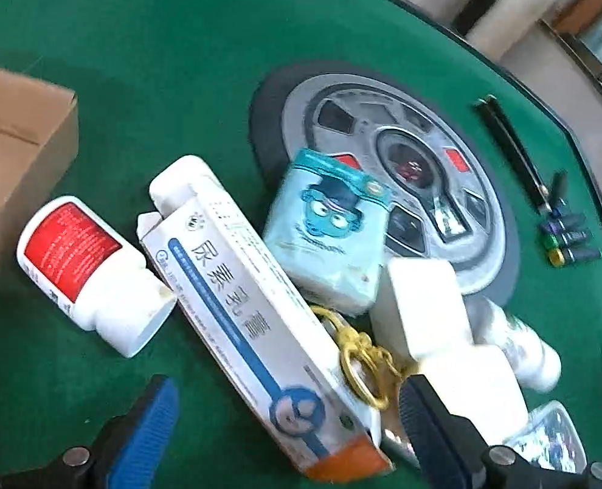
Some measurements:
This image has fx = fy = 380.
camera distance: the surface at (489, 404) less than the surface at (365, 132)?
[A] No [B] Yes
[B] Yes
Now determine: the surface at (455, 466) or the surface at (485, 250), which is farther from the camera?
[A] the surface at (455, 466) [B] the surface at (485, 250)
[B] the surface at (485, 250)
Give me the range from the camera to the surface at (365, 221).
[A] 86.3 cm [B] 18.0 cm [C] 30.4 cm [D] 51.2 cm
[B] 18.0 cm
